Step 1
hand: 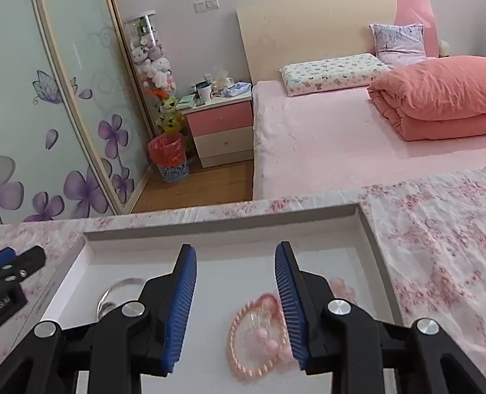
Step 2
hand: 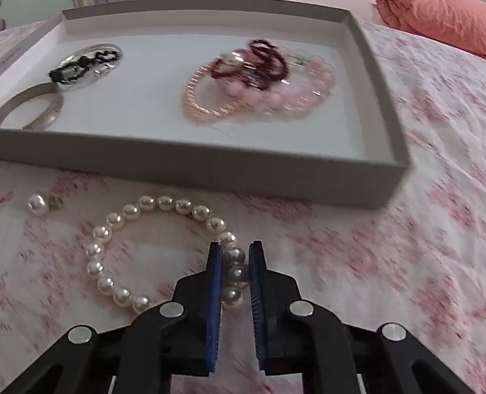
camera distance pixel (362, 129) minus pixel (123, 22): -8.6 cm
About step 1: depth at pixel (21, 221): 98.2 cm
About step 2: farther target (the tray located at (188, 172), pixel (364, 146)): Pixel (364, 146)
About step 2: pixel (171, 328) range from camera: 7.1 cm
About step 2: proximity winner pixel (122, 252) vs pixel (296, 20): Pixel (122, 252)
